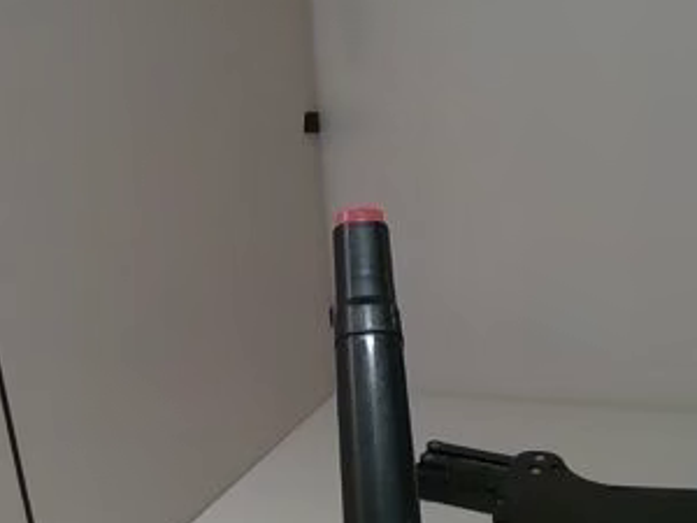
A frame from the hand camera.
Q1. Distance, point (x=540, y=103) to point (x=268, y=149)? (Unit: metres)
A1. 0.223 m

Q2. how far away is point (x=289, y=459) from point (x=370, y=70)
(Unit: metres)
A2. 0.334 m

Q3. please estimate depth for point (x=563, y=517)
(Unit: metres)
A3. 0.307 m

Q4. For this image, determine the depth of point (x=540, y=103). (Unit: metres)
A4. 0.745 m

